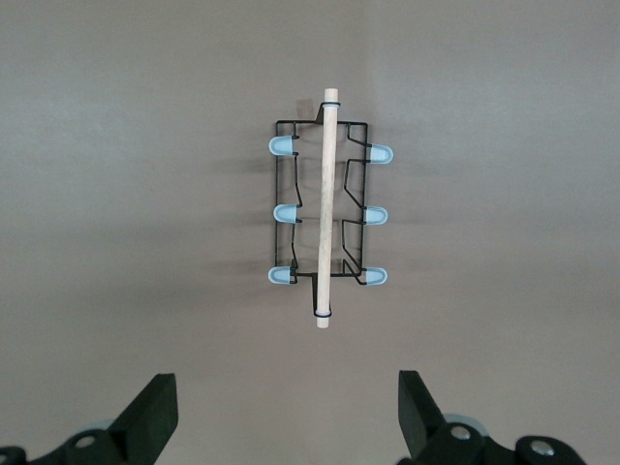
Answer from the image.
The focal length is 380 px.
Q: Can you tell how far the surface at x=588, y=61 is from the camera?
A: 53.2 centimetres.
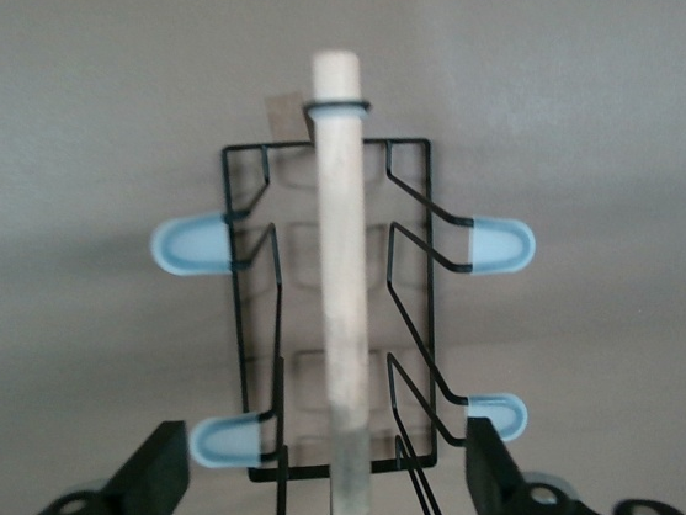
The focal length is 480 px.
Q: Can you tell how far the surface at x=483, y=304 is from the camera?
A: 32.8 centimetres.
